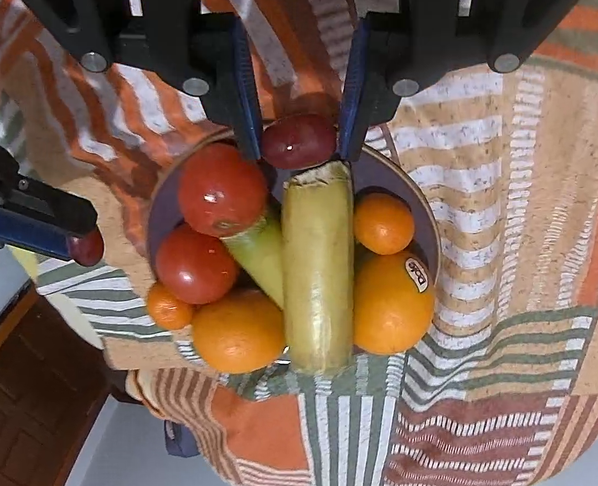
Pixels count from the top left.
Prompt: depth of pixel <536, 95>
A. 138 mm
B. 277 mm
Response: A

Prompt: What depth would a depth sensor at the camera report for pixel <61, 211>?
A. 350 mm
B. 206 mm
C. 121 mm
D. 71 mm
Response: C

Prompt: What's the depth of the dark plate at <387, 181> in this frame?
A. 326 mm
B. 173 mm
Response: B

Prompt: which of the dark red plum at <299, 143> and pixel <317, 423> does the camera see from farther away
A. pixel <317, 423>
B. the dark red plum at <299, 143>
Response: A

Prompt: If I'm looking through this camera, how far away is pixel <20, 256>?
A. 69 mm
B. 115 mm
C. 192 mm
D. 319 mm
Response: D

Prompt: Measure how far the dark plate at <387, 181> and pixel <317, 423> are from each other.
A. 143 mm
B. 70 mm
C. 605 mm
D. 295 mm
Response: D

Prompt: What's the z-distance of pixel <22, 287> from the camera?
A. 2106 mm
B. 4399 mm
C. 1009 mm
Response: C

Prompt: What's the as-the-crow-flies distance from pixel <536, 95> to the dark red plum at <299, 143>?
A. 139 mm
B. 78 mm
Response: A

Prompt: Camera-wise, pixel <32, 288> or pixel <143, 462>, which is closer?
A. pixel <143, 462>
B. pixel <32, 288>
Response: B

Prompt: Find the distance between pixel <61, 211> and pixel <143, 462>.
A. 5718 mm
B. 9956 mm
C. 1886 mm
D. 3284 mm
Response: C

